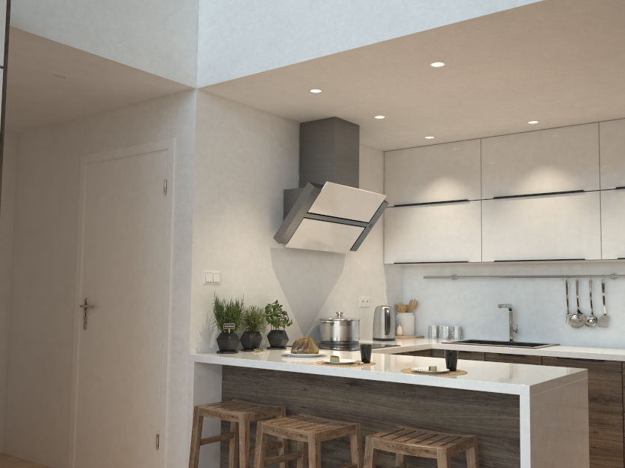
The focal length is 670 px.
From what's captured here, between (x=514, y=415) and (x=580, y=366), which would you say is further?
(x=580, y=366)

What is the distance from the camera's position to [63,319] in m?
4.62

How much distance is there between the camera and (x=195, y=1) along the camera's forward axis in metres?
3.99

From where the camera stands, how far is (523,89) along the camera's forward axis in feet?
12.6

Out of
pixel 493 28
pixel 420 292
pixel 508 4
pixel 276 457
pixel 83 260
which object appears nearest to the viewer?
pixel 508 4

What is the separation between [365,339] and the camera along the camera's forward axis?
16.9ft

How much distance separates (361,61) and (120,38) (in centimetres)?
127

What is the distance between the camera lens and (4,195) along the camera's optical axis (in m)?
5.08

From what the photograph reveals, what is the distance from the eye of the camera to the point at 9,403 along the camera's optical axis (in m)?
4.97

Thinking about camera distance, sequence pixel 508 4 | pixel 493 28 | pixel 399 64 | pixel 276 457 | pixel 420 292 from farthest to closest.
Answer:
pixel 420 292 > pixel 399 64 > pixel 276 457 > pixel 493 28 > pixel 508 4

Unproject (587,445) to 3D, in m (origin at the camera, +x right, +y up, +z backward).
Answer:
(1.33, -1.03, -3.18)

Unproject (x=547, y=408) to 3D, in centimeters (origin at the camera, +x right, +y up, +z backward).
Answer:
(98, -73, -275)

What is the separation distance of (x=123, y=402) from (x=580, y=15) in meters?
3.31

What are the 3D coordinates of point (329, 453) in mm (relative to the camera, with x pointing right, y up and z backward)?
(90, -1136, -3433)

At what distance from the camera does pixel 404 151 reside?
5.47m

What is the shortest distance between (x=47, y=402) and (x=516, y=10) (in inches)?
153

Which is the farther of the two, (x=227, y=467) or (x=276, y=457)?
(x=227, y=467)

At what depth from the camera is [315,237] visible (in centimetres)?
457

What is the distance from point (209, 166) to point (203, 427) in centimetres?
152

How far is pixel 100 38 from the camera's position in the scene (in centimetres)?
345

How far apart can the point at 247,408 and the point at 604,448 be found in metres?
2.27

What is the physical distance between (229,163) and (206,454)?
5.69ft
